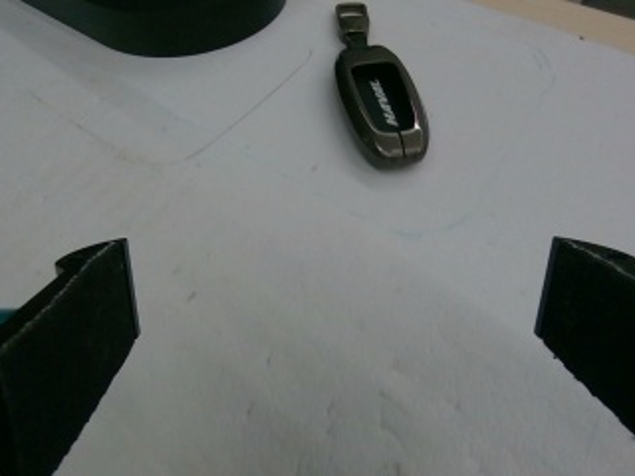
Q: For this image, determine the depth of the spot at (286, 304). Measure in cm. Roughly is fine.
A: 18
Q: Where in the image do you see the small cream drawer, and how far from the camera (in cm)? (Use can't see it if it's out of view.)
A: can't see it
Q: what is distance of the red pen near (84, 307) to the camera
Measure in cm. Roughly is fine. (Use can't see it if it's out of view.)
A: can't see it
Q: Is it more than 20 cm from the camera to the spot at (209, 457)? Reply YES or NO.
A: NO.
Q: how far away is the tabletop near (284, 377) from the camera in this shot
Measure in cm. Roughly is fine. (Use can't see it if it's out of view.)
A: 16
